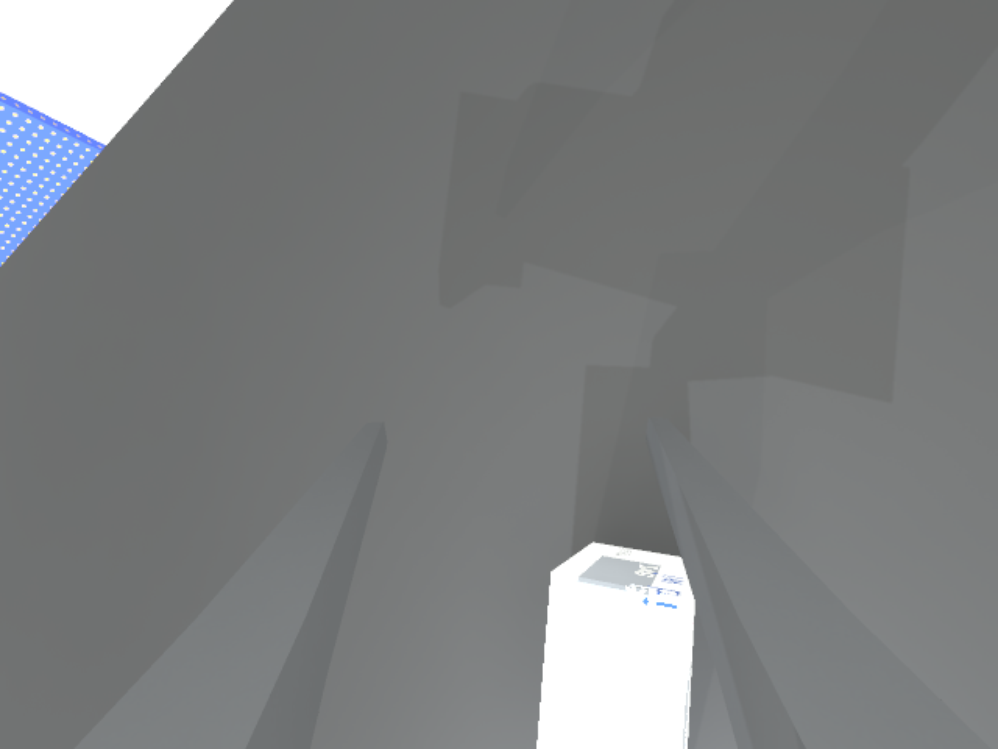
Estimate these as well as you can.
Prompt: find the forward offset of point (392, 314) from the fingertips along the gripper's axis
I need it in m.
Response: 0.069 m from the fingertips.

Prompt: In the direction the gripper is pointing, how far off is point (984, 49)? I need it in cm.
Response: I'd say 5.4 cm.

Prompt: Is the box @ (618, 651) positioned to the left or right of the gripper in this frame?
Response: It's right for the box @ (618, 651).

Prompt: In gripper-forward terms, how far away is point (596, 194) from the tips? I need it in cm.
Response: Estimated 6.9 cm.

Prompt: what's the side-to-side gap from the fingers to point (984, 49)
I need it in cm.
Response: 12.7 cm to the right, more or less.

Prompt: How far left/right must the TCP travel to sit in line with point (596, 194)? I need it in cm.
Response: About 2.8 cm to the right.

